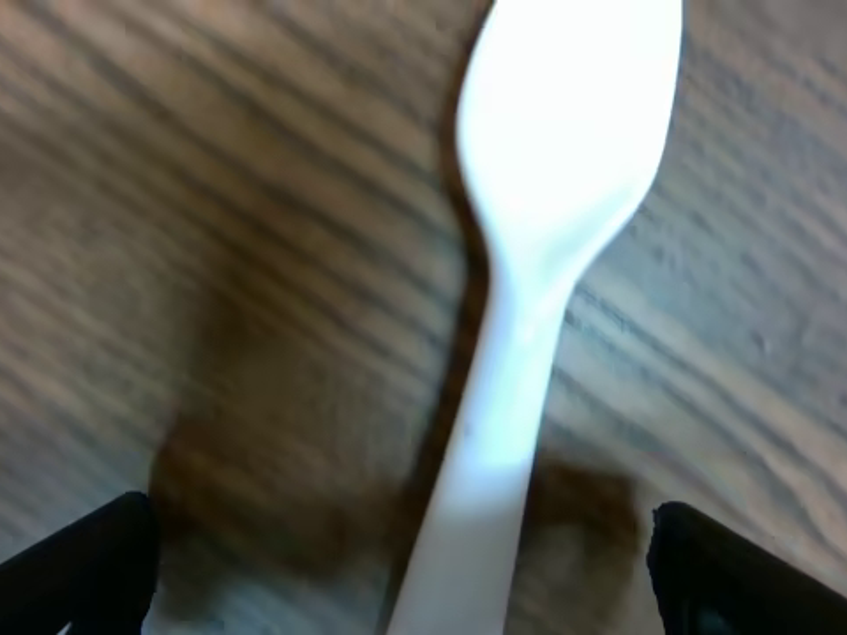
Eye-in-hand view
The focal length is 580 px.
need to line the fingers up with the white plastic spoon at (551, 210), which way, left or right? Right
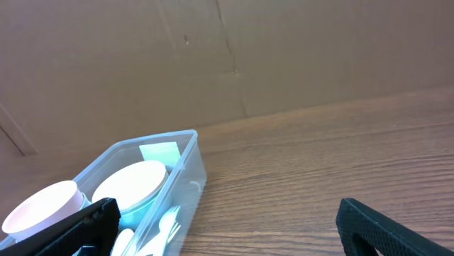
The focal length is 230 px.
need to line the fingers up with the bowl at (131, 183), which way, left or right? Left
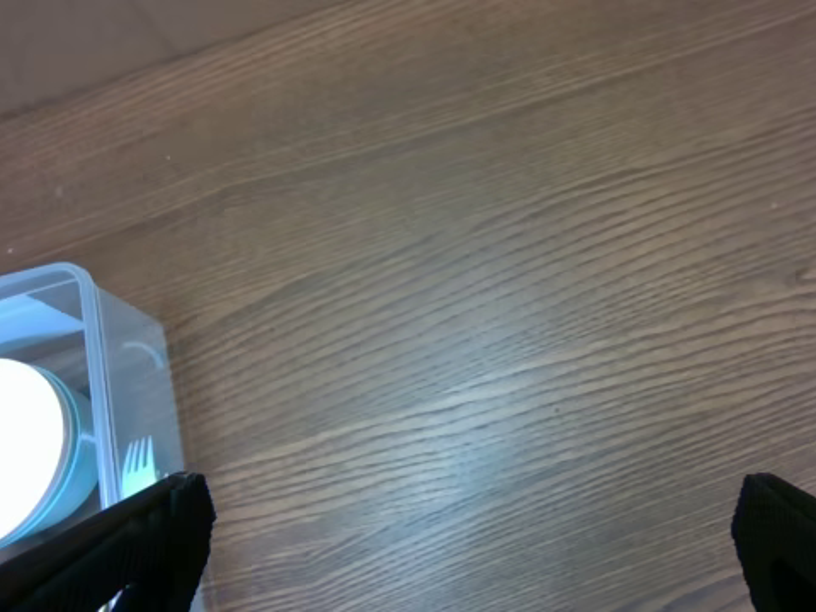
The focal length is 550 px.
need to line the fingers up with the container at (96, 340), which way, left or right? Left
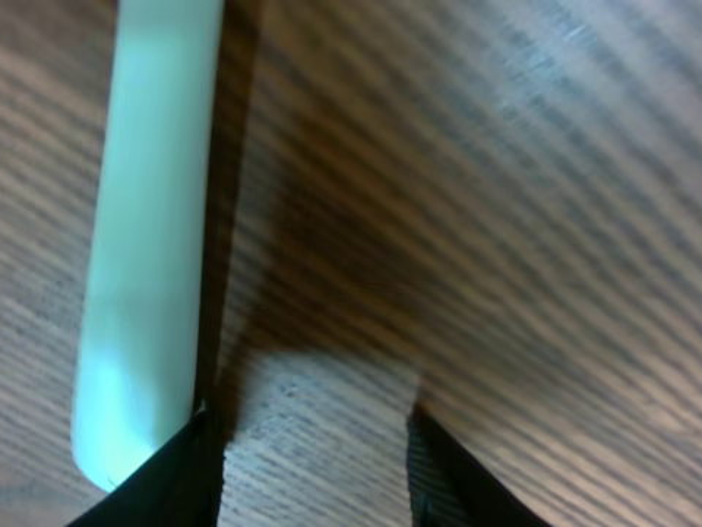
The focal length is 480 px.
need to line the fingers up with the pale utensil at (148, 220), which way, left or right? Left
